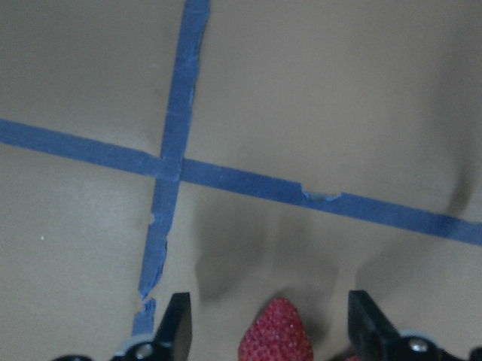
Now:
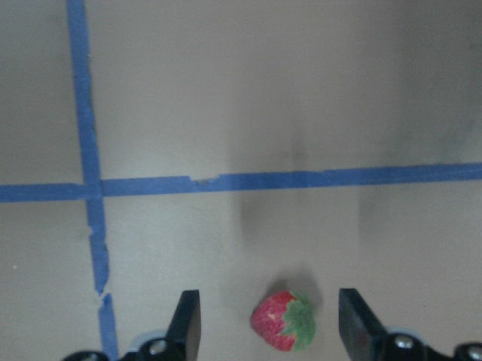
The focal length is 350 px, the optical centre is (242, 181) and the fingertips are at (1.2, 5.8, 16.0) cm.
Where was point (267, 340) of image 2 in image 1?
out of view
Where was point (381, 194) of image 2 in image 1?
out of view
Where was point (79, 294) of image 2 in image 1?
[118, 291]
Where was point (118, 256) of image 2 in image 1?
[178, 260]
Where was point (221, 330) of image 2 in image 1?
out of view
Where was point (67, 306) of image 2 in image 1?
[98, 301]
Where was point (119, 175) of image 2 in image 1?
[209, 158]
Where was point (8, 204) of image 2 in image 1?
[52, 158]
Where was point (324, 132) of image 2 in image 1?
out of view
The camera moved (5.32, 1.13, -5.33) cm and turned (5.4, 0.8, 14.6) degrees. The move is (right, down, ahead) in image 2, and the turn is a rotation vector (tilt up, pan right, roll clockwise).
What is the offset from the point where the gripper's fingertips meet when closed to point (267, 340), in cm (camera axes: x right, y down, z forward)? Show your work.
Match in image 1: out of view, so can't triangulate
Depth ≈ 18.8 cm
Right of the camera = (x − centre x) × depth / focal length = (267 − 242) × 18.8 / 350 = 1.3 cm
Down from the camera = (y − centre y) × depth / focal length = (340 − 181) × 18.8 / 350 = 8.5 cm
Offset = (right, down, depth) − fingertips = (1.3, 8.5, 18.8) − (1.2, 5.8, 16.0) = (0.1, 2.7, 2.8) cm
Between the fingers? no
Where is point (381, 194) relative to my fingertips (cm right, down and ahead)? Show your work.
Match in image 1: out of view, so can't triangulate
Depth ≈ 19.9 cm
Right of the camera = (x − centre x) × depth / focal length = (381 − 242) × 19.9 / 350 = 7.9 cm
Down from the camera = (y − centre y) × depth / focal length = (194 − 181) × 19.9 / 350 = 0.7 cm
Offset = (right, down, depth) − fingertips = (7.9, 0.7, 19.9) − (1.2, 5.8, 16.0) = (6.7, -5.1, 3.9) cm
Between the fingers? no
